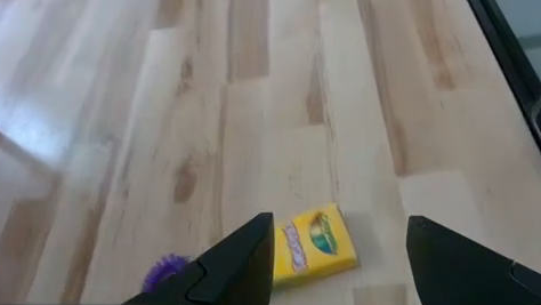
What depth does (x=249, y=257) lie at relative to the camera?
0.255ft

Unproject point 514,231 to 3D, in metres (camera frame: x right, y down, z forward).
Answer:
(0.144, 0.046, 0.203)

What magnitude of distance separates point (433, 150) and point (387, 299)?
108 millimetres

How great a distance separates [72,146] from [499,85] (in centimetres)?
36.0

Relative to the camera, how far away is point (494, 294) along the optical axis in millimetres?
59

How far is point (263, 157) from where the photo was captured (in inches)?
11.19

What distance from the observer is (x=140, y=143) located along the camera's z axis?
0.327m

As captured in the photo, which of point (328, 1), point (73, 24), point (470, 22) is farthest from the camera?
point (73, 24)

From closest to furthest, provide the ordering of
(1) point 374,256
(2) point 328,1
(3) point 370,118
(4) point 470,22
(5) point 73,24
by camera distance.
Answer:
1. (1) point 374,256
2. (3) point 370,118
3. (4) point 470,22
4. (2) point 328,1
5. (5) point 73,24

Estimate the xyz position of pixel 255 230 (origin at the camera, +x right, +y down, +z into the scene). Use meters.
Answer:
(-0.004, 0.020, 0.094)

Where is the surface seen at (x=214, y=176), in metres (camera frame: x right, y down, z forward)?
(-0.042, 0.019, 0.286)

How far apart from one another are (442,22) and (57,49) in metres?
0.414

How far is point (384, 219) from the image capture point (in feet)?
0.752

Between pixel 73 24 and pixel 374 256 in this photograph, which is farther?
pixel 73 24

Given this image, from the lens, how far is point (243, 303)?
0.073m

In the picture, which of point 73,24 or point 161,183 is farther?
point 73,24

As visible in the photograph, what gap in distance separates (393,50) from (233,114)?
14.7 centimetres

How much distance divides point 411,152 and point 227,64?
0.630ft

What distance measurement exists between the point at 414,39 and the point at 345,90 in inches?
3.18

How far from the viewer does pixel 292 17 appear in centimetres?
37.4

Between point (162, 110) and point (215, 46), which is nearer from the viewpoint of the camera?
point (162, 110)

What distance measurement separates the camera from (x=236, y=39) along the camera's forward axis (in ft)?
1.232

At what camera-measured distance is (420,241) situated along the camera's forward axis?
9.0cm
